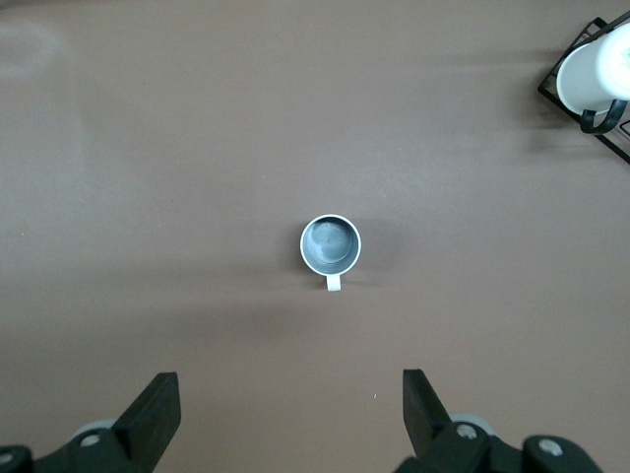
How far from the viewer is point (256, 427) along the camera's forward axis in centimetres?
63.1

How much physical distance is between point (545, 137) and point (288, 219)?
41.8 cm

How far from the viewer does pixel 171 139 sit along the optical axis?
60.0 centimetres

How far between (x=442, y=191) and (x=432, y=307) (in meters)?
0.185

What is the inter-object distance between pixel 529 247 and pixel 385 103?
319 mm

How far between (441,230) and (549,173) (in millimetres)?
188

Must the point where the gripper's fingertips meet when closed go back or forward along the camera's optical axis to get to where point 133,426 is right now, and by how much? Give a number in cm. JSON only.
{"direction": "back", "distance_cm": 5.0}

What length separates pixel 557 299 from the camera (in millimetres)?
602

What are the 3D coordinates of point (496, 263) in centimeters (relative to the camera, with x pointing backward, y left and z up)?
(-60.1, -28.4, -4.0)

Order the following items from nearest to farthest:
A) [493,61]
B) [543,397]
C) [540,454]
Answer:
[540,454]
[493,61]
[543,397]

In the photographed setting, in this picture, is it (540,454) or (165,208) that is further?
(165,208)

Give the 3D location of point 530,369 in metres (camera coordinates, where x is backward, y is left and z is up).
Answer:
(-0.612, -0.344, -0.212)

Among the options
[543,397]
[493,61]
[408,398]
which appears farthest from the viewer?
[543,397]

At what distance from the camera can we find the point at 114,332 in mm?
626

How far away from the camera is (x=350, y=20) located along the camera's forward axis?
579 millimetres

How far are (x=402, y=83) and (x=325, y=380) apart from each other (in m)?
0.488

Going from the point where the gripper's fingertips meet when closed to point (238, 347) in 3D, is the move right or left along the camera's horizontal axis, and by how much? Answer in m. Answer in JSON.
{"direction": "left", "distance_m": 0.118}

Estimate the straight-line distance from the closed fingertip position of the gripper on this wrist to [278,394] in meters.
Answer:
0.506

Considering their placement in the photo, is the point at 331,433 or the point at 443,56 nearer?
the point at 443,56

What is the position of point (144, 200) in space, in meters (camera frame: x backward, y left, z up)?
(-0.609, 0.278, 0.060)

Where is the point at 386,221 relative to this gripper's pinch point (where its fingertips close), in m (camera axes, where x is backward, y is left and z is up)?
(-0.437, -0.119, 0.086)

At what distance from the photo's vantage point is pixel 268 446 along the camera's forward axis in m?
0.633

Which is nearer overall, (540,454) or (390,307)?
(540,454)

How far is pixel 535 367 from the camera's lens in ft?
2.005

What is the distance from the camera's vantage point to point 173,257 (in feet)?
2.015

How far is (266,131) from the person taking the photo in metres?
0.595

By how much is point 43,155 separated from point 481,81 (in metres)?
0.701
